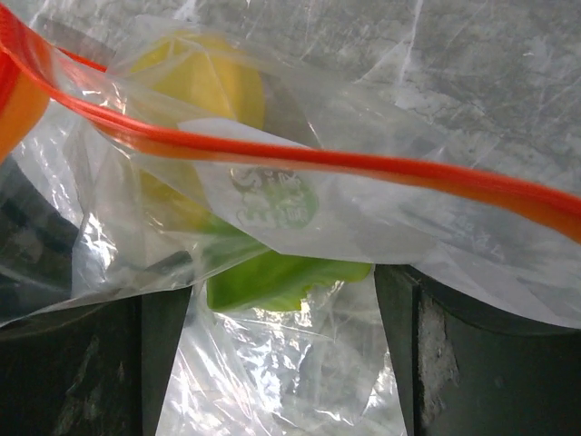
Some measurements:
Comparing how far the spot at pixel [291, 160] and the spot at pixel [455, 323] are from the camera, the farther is the spot at pixel [291, 160].
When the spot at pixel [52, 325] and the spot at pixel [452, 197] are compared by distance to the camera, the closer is the spot at pixel [52, 325].
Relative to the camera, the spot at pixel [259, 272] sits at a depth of 14.3 cm.
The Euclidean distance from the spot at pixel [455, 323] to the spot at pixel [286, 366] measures 14.2 cm.
